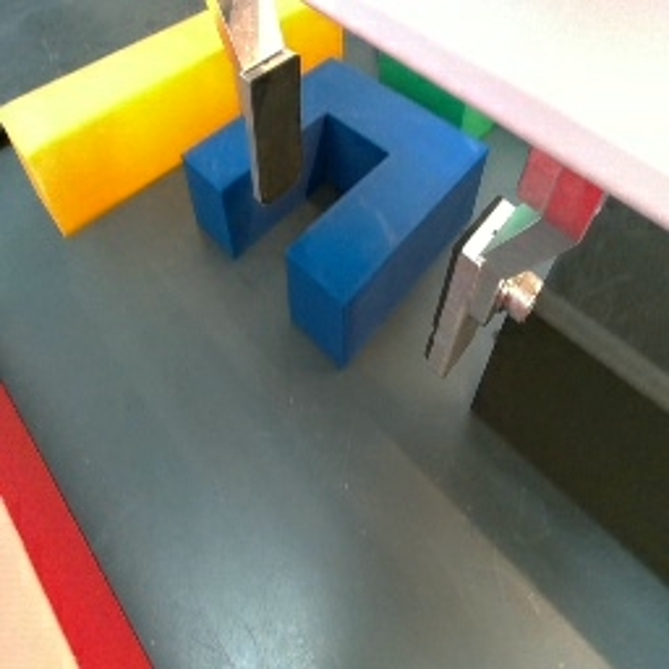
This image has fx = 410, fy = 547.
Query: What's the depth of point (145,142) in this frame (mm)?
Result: About 212 mm from the camera.
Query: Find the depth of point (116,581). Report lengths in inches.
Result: Looks like 5.0 in.
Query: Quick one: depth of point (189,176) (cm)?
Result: Approximately 18.7 cm.
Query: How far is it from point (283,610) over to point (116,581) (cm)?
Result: Best guess: 5.4 cm.
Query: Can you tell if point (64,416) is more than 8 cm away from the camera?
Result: Yep
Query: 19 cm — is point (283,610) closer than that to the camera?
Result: Yep
